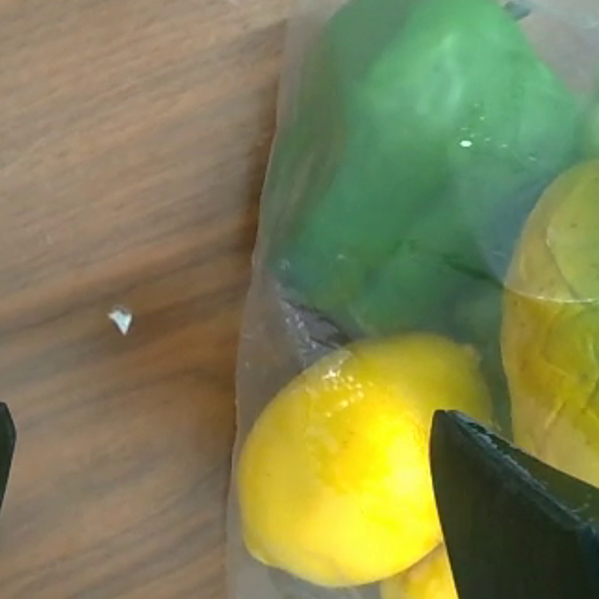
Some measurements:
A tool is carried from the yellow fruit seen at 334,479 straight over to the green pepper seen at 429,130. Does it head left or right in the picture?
right
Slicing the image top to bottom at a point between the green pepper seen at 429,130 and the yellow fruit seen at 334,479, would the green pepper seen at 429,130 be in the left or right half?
right
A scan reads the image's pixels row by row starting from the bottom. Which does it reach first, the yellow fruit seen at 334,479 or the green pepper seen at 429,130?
the yellow fruit
